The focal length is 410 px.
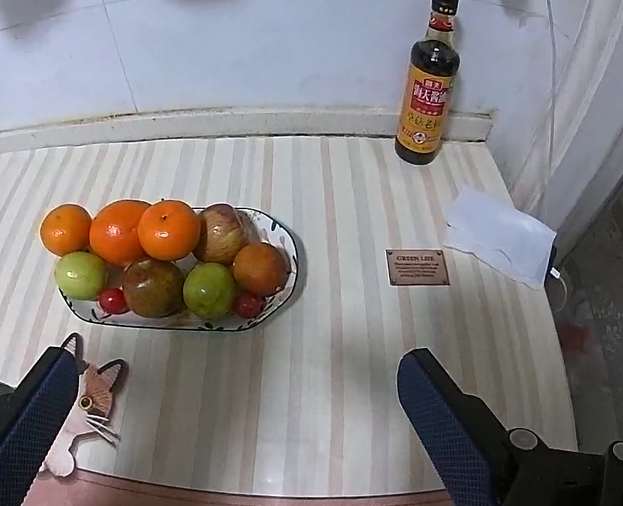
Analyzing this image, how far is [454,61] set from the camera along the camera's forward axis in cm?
44.8

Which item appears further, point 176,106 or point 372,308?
point 176,106

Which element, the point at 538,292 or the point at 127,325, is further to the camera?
the point at 538,292

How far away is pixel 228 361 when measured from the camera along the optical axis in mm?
405

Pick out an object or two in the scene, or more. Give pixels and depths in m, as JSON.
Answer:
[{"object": "dark sauce bottle", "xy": [429, 83], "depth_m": 0.467}]

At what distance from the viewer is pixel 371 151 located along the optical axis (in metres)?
0.589

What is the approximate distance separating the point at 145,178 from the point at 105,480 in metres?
0.402

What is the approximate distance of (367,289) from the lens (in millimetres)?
461

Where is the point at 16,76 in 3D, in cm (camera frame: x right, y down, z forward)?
(-43.3, -26.9, 46.2)

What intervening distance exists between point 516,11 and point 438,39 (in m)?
0.142

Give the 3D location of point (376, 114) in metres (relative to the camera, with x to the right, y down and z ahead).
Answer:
(0.100, -0.201, 0.580)

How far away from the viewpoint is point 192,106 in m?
0.561

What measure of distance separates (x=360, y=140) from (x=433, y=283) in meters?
0.251

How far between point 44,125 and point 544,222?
32.18 inches

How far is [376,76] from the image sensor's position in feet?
1.755

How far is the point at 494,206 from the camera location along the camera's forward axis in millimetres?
505

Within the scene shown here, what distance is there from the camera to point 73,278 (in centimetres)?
38.2

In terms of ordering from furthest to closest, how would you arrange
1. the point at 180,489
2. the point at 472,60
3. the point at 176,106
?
the point at 176,106 → the point at 472,60 → the point at 180,489
